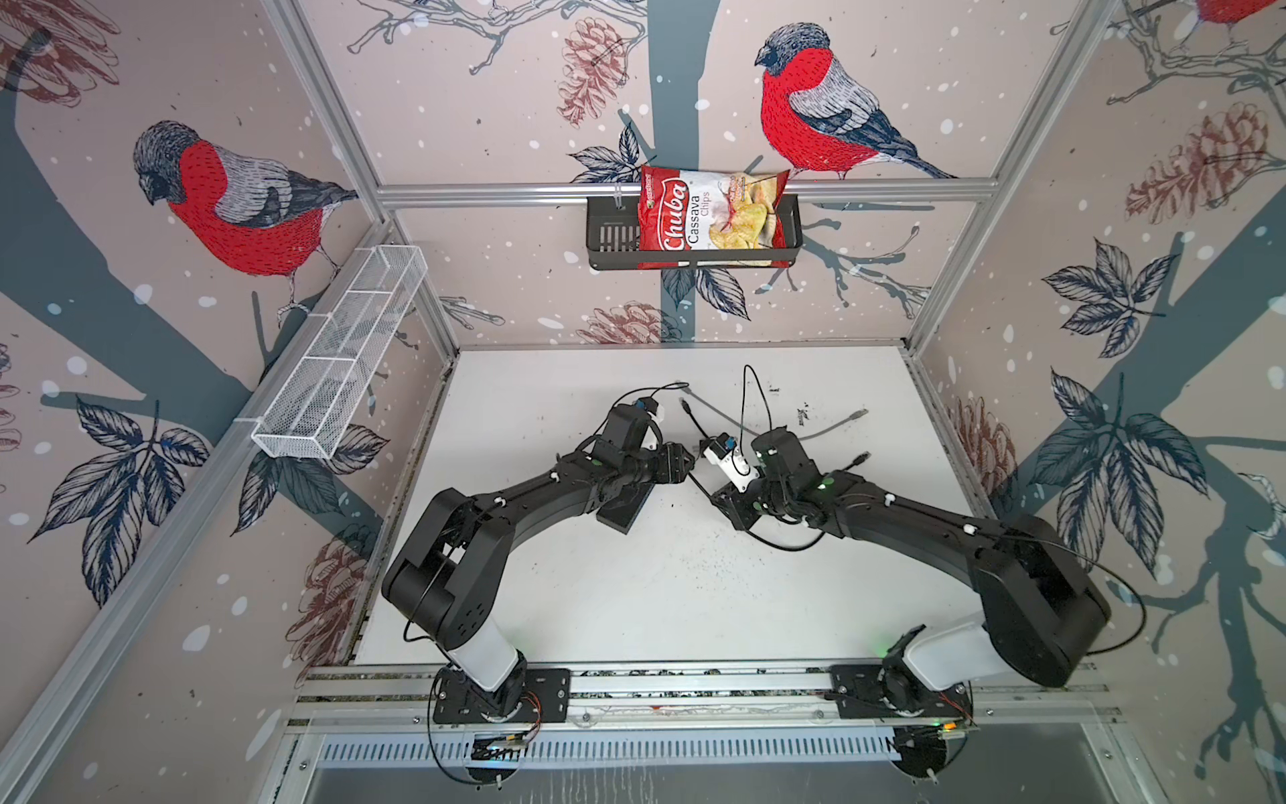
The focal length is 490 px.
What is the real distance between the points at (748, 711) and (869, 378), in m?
0.785
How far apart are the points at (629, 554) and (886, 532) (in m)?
0.479
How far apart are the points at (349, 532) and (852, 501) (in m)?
0.855
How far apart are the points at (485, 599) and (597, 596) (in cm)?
39.6
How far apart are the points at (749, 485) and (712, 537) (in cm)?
19.2
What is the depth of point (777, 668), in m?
0.777
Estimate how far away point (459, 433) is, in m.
1.080
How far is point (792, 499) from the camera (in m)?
0.675
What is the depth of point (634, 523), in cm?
93.3
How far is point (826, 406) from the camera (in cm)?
111.8
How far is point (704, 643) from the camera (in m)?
0.811
